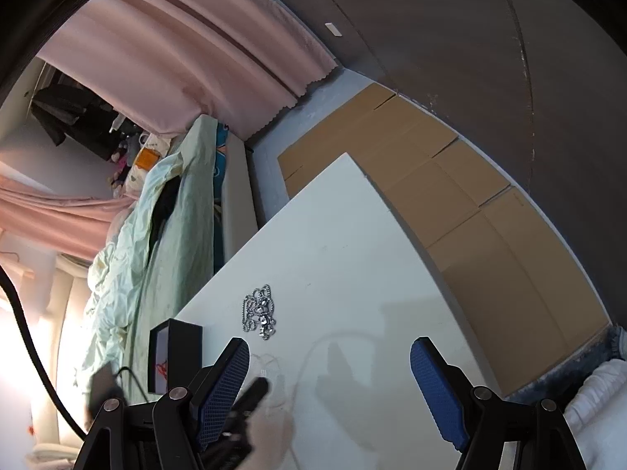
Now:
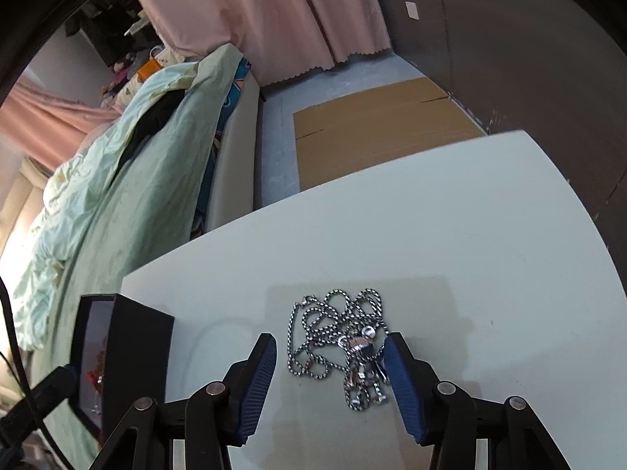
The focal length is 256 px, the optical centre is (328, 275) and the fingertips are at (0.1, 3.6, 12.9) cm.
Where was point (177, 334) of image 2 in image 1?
[206, 337]
